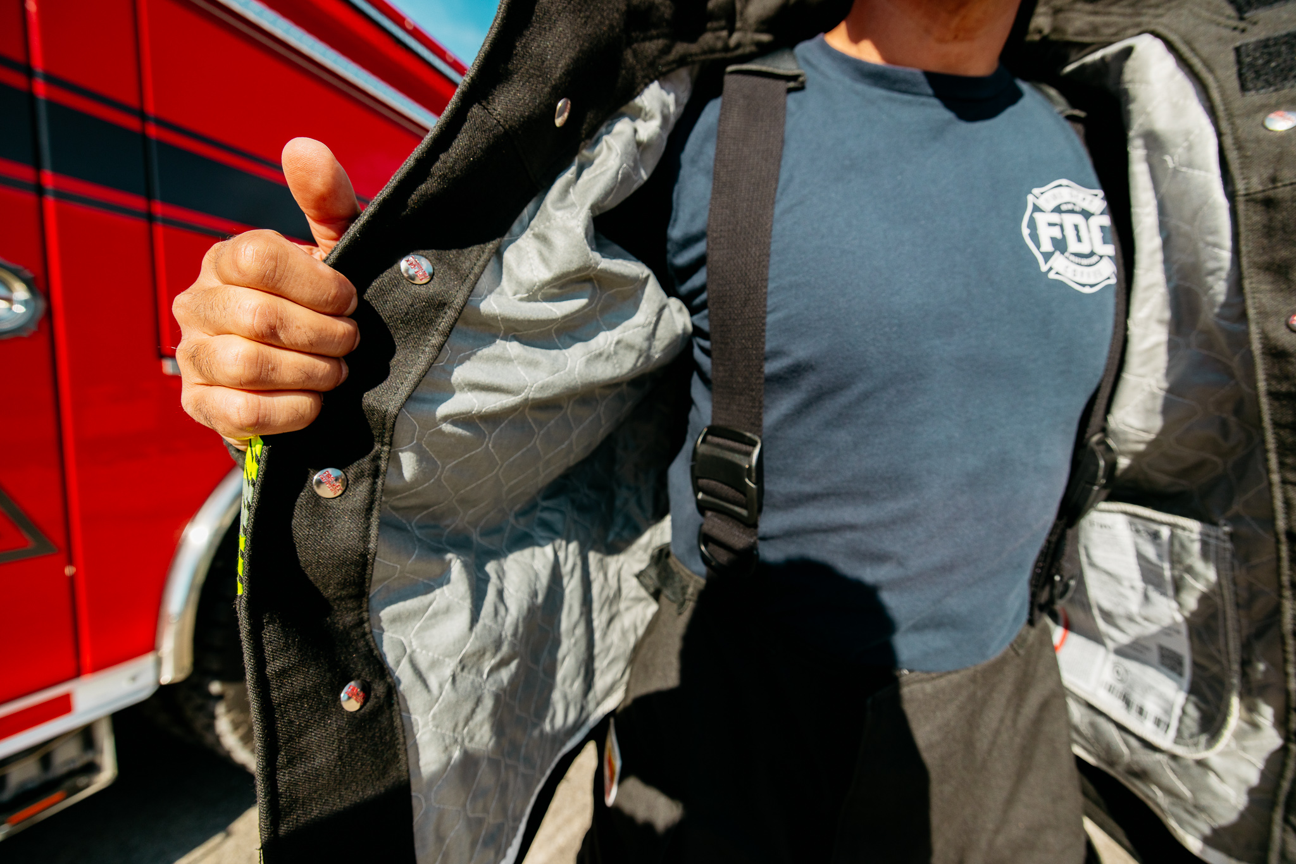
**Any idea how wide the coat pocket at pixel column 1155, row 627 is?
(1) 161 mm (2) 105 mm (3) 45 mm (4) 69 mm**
1

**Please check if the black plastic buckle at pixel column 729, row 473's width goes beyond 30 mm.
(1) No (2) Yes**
2

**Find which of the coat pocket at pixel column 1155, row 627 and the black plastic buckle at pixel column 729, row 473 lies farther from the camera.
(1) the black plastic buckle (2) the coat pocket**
2

